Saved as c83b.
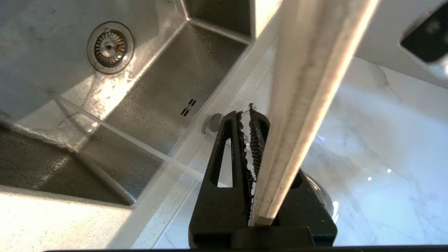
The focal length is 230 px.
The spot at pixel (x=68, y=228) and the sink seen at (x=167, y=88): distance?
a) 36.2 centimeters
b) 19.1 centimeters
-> a) 36.2 centimeters
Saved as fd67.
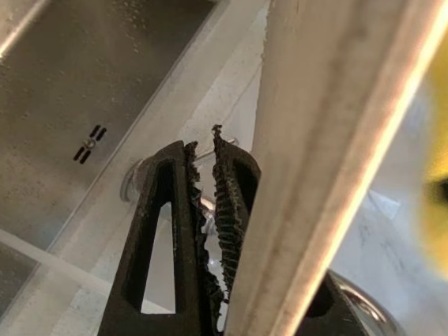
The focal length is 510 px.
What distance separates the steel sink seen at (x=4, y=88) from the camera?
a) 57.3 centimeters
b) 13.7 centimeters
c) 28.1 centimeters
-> a) 57.3 centimeters
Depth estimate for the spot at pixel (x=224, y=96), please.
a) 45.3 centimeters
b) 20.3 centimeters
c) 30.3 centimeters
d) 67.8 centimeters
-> d) 67.8 centimeters
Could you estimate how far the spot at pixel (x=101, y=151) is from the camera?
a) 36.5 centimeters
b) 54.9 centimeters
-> b) 54.9 centimeters
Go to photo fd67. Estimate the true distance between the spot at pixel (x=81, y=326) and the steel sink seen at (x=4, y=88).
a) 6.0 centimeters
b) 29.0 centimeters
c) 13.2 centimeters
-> b) 29.0 centimeters
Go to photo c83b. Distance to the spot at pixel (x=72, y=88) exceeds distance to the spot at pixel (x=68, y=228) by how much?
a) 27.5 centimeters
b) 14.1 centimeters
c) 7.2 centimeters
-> b) 14.1 centimeters
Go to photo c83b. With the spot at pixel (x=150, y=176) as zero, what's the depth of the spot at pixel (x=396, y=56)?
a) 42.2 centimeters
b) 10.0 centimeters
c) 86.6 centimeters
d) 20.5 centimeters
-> b) 10.0 centimeters
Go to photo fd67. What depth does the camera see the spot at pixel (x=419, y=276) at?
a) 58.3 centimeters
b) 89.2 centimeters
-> a) 58.3 centimeters
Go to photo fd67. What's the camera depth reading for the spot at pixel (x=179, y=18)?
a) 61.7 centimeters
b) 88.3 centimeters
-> a) 61.7 centimeters
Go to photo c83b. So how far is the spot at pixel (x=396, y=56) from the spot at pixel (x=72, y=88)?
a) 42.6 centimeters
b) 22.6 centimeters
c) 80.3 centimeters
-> c) 80.3 centimeters
